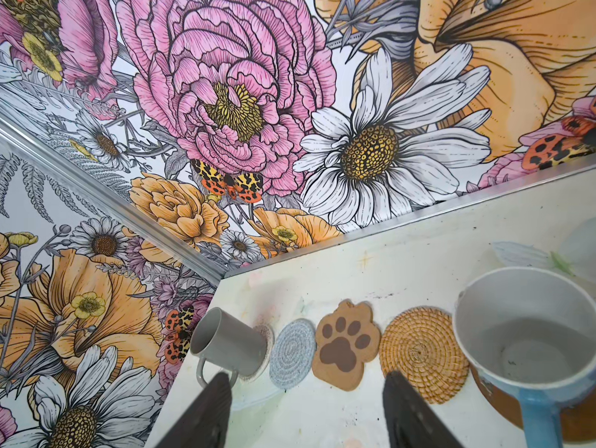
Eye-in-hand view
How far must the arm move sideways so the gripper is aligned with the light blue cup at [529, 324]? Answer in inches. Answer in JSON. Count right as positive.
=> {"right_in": 8.0}
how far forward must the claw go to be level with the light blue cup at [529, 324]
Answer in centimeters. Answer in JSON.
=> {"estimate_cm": 10.8}
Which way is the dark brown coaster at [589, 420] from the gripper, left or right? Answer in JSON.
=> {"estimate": "right"}
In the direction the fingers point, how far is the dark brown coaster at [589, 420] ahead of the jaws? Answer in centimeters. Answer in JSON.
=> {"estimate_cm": 5.5}
